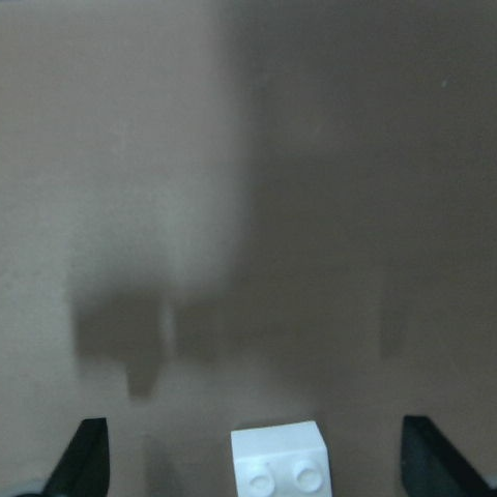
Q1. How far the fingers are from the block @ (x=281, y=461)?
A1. About 16 millimeters.

